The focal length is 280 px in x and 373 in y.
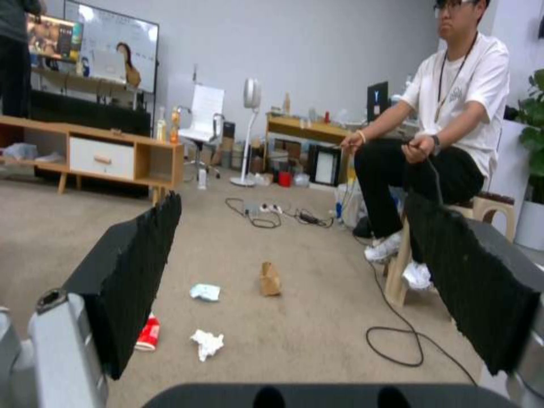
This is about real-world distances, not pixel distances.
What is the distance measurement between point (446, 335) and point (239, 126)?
13.946ft

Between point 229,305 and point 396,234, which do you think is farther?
point 396,234

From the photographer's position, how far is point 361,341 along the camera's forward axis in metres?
1.084

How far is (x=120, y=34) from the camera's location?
442.8 cm

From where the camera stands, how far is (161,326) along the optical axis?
0.964 metres

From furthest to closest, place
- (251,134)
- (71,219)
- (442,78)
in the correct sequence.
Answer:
(251,134)
(71,219)
(442,78)

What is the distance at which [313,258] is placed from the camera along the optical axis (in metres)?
1.761

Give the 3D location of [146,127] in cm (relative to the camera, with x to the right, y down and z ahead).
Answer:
(-104.3, -46.5, 223.4)

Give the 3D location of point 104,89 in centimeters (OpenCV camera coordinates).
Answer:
(-193.6, -97.5, 311.3)

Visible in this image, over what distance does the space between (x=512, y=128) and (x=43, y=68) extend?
506.6 centimetres

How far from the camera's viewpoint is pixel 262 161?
162.61 inches

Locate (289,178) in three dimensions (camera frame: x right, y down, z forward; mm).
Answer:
(217, -269, 3921)

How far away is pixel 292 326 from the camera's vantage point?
3.582 feet

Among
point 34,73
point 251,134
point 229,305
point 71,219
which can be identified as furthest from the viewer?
point 251,134

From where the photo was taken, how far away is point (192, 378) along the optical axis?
31.24 inches

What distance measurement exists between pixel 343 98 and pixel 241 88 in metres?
1.851

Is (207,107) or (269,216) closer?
(269,216)

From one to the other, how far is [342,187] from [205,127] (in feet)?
6.312

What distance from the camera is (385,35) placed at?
500.6cm

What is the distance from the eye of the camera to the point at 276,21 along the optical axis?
478.4 centimetres

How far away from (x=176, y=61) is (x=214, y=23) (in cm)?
81.2

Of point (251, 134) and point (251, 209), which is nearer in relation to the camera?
point (251, 209)

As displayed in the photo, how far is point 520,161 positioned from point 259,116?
142.99 inches
